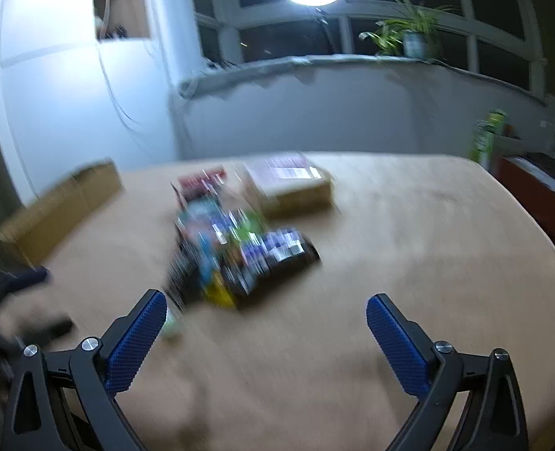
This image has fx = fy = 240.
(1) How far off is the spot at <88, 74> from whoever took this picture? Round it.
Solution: 0.40 meters
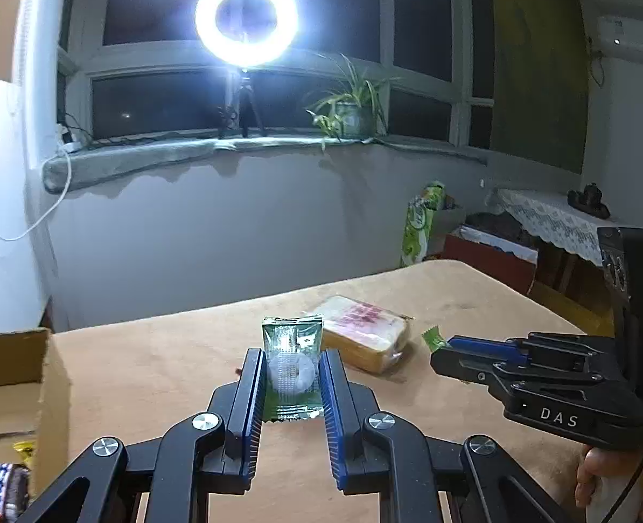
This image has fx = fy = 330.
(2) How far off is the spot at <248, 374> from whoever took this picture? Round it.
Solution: 0.10 meters
